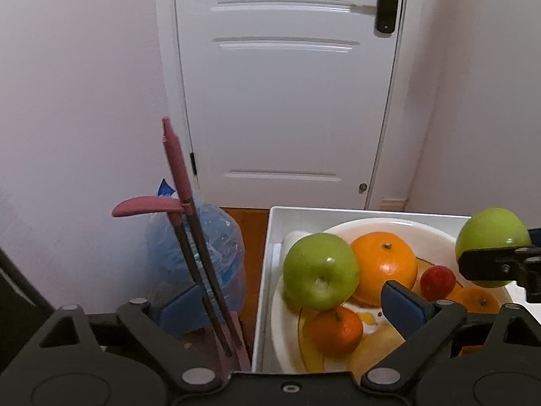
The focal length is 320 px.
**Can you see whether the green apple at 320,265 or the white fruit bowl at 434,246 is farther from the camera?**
the white fruit bowl

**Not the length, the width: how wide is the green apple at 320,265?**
4.8 cm

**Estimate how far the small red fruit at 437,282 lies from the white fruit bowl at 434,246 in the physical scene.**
5.5 cm

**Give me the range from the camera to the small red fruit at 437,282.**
22.6 cm

